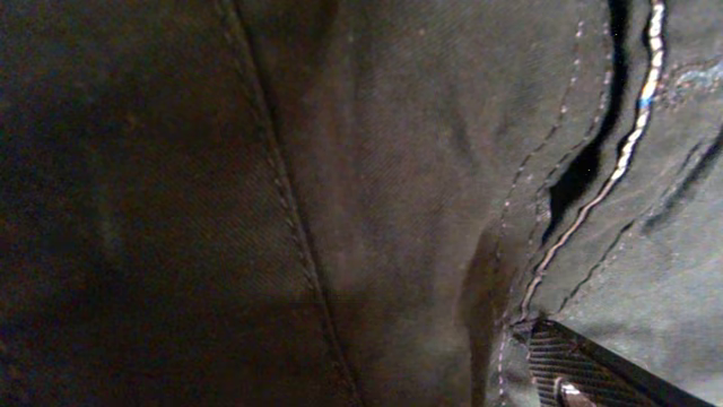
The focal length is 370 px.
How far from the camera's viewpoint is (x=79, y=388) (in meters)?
0.06

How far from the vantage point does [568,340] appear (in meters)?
0.08

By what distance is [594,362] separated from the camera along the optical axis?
0.234 ft

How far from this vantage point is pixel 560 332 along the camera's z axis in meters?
0.08

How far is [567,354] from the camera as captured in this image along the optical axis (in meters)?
0.08

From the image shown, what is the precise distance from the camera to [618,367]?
0.219 ft

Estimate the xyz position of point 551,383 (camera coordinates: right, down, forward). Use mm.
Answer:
(45, 43, 86)

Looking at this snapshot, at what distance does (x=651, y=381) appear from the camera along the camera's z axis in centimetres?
6.2

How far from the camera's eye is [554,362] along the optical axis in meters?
0.09

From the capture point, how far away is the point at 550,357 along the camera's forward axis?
87 millimetres
